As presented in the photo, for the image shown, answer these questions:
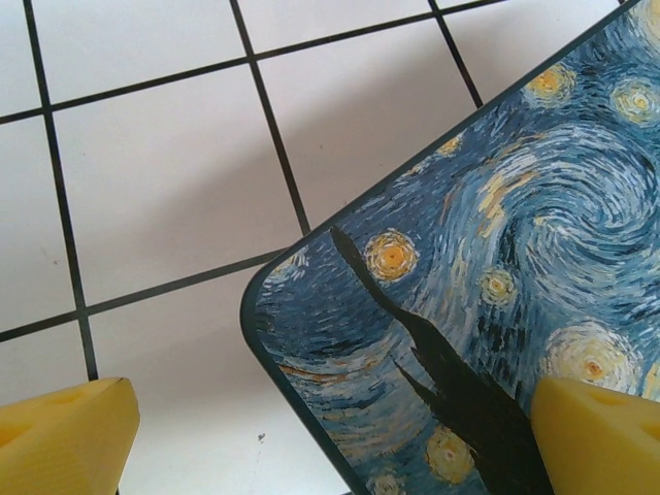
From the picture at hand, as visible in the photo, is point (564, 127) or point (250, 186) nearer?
point (564, 127)

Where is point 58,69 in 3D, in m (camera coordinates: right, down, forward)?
(-0.131, -0.087, 0.196)

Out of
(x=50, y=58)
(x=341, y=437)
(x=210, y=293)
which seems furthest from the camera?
(x=50, y=58)

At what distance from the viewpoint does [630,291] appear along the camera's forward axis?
3.95 inches

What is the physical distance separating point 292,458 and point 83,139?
0.552 ft

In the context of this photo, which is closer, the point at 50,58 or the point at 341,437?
the point at 341,437

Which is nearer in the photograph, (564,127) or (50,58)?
(564,127)

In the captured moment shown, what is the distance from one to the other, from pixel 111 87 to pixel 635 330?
225 mm

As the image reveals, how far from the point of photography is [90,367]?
16.3cm

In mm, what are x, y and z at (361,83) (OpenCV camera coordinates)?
(16, -82, 199)

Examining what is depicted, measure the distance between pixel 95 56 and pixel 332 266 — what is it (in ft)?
0.598

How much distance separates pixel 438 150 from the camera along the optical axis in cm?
11.0

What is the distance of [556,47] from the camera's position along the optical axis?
0.682 feet

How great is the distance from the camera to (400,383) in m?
0.092

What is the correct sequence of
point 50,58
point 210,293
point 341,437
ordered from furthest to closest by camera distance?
point 50,58, point 210,293, point 341,437

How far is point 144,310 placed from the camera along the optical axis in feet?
0.556

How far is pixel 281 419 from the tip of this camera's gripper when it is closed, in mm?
77

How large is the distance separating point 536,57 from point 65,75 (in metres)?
0.234

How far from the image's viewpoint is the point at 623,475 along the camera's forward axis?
0.219 feet

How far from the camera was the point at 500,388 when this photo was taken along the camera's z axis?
0.093 m

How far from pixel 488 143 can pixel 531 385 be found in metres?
0.062

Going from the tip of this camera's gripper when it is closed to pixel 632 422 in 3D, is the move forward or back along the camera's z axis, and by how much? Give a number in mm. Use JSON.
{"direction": "back", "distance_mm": 24}

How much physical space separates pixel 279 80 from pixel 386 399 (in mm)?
162

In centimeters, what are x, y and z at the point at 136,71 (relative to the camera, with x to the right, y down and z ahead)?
(-9.3, -8.7, 19.7)

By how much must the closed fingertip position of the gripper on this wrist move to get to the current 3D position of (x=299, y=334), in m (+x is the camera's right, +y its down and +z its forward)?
(-0.008, -0.015, 0.000)

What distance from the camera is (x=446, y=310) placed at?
0.096m

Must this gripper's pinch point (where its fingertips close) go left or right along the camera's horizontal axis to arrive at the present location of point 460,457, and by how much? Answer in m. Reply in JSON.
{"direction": "right", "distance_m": 0.028}
